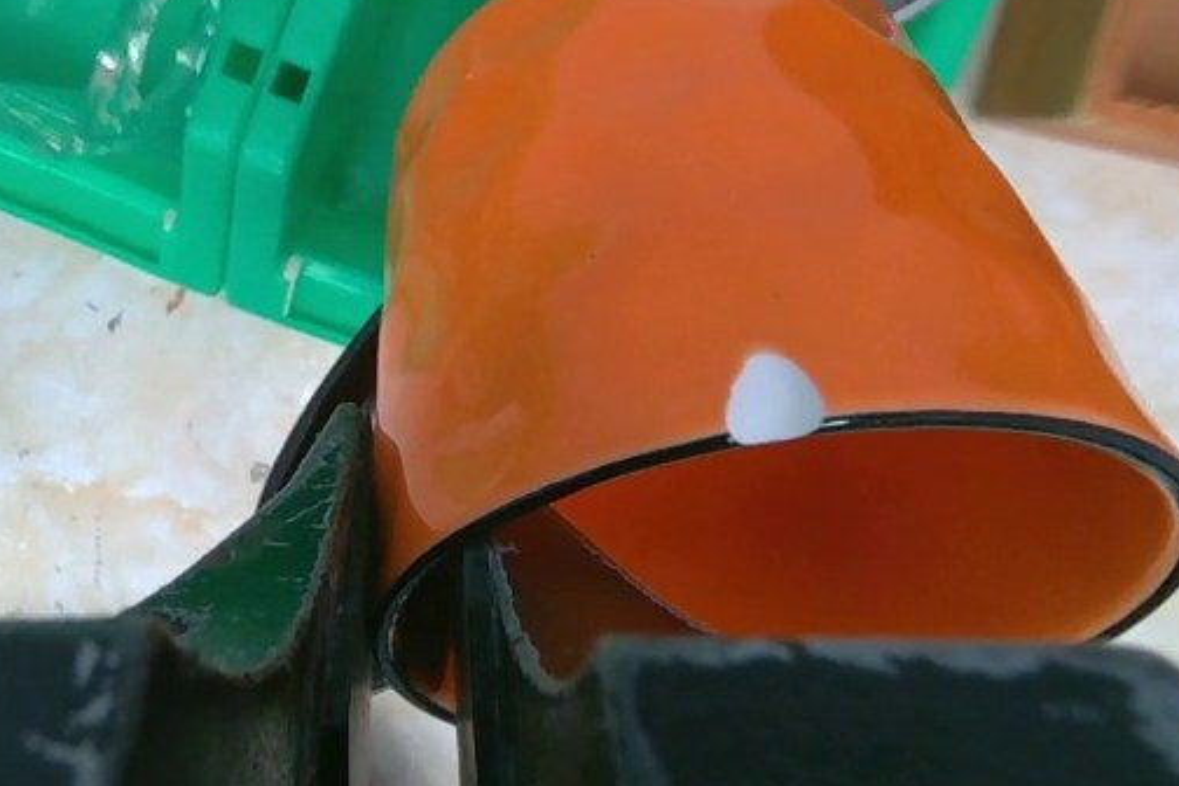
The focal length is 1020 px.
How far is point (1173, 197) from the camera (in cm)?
26.9
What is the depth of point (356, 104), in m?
0.24
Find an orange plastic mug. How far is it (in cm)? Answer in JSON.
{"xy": [747, 359], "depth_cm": 8.6}
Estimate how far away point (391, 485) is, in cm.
10.8
